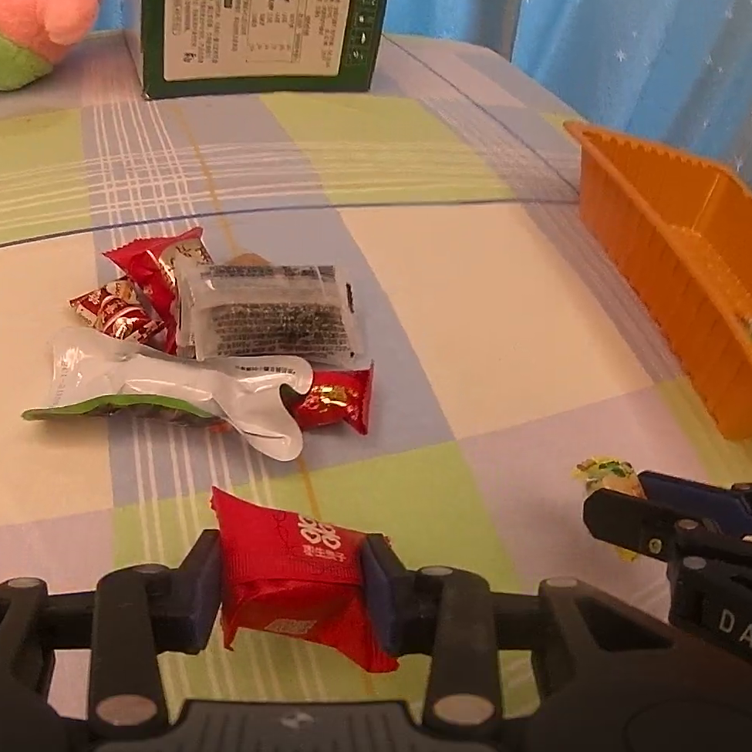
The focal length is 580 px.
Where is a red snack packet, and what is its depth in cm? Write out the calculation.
Pixel: (338, 396)
Edge pixels: (307, 394), (370, 400)
Size in pixels = sqrt((370 - 307)^2 + (400 - 394)^2) = 63 px
True size: about 2.7 cm
Distance from the camera = focal length * true size / size in pixels = 580 * 2.7 / 63 = 24.9 cm
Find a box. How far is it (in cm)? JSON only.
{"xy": [257, 16], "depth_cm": 38.6}
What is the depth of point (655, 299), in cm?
31.9
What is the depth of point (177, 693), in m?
0.17
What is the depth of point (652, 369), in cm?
30.1
